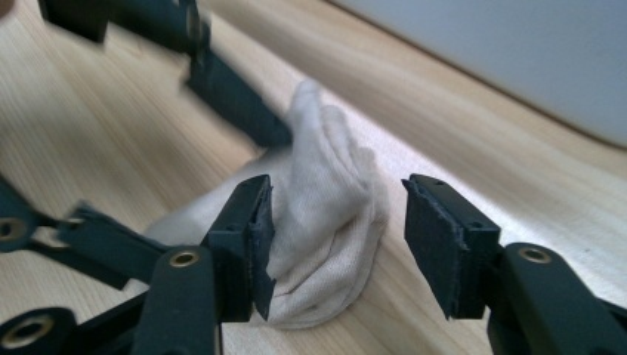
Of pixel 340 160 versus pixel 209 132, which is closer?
pixel 340 160

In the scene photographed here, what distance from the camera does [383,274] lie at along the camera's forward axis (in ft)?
0.38

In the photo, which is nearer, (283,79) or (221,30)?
(283,79)

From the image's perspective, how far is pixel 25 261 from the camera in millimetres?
144

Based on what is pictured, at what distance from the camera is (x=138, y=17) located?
3.54 inches

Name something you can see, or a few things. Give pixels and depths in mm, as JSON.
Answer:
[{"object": "cloth", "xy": [326, 200], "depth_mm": 82}]

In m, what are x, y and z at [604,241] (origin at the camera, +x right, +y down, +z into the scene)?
(0.100, 0.022, 0.110)

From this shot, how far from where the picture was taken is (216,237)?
6.1cm

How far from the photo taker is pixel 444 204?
7.8 cm

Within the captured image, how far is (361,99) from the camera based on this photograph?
0.15 metres

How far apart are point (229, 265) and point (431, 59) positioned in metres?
0.14

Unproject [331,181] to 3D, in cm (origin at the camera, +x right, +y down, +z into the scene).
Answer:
(0.5, 0.1, 8.2)

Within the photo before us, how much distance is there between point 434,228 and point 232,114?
74mm

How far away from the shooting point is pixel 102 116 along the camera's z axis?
0.17 metres

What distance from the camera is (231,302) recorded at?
0.06m

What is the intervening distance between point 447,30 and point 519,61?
3.1 cm

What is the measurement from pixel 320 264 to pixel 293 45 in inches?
5.06

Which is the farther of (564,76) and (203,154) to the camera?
(203,154)
